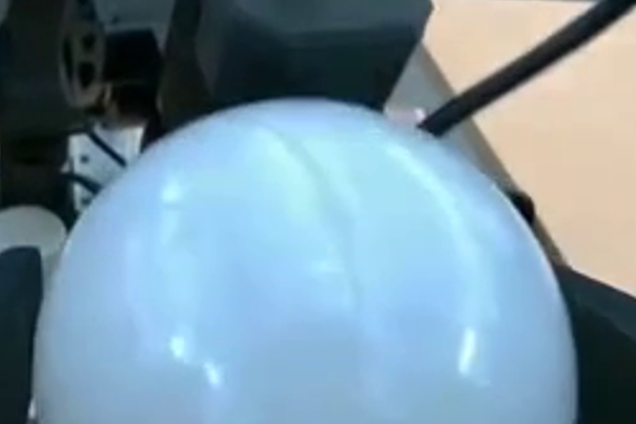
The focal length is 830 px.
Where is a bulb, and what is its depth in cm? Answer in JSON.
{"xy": [302, 348], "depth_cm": 7.6}
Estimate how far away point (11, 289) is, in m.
0.091
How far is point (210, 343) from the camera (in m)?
0.079
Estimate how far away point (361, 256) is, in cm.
8.0
